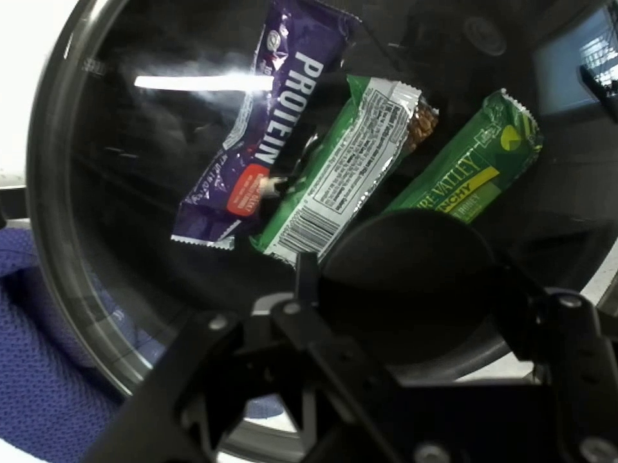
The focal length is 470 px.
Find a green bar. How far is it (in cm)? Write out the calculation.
Location: (471, 164)
Opposite edges: (443, 148), (497, 197)
Apparent size = √((497 - 443)² + (197 - 148)²) = 73 px
Real size ≈ 4.2 cm
Distance from the camera = focal length × real size / apparent size = 470 × 4.2 / 73 = 27.0 cm
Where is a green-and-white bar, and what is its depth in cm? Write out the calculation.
Location: (344, 167)
Opposite edges: (289, 263), (398, 82)
Apparent size = √((398 - 289)² + (263 - 82)²) = 211 px
Real size ≈ 12.3 cm
Distance from the camera = focal length × real size / apparent size = 470 × 12.3 / 211 = 27.4 cm
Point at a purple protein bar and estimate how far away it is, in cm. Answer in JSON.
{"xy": [285, 108], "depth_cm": 23.7}
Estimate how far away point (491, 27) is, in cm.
24.6
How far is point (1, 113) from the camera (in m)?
0.27
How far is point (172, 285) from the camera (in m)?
0.28
